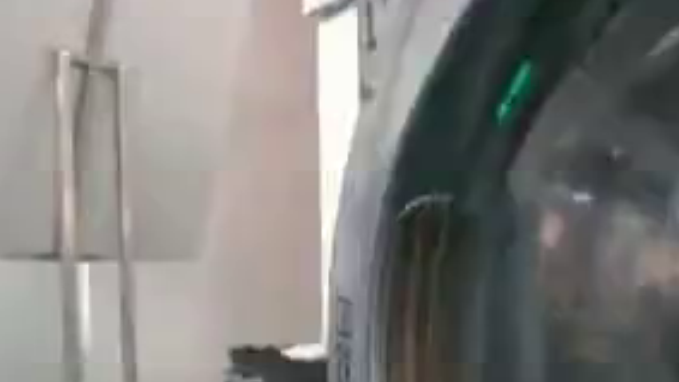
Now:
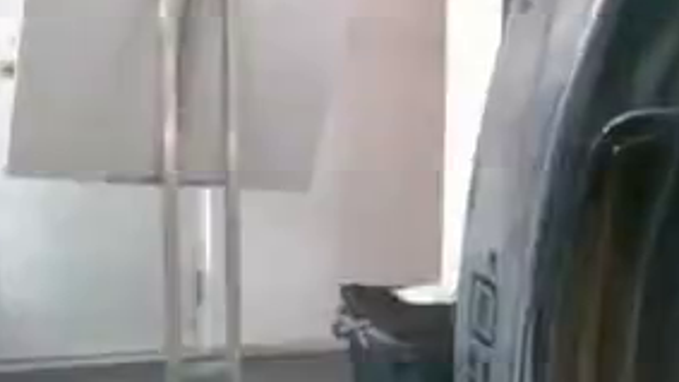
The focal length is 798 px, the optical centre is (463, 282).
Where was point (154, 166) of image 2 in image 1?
[54, 244]
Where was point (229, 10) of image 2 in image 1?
[120, 101]
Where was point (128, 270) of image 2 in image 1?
[5, 348]
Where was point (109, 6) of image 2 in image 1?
[8, 100]
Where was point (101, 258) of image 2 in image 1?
out of view
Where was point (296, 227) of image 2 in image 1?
[179, 296]
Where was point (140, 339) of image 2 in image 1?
out of view
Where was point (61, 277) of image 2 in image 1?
out of view
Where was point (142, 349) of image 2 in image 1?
out of view
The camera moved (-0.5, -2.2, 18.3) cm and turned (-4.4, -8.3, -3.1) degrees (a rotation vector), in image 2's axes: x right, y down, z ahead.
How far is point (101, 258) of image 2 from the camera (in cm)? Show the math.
In image 1: out of view, so can't triangulate
Estimated depth ≈ 303.4 cm
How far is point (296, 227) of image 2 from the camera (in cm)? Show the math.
In image 1: (179, 296)
Lens distortion: small
With the camera's turn undone = (179, 296) rotated by (4.4, 8.3, 3.1) degrees = (305, 223)
Parallax in x = 305 - 296 = 9 px, too small to triangulate
Estimated depth ≈ 325.8 cm
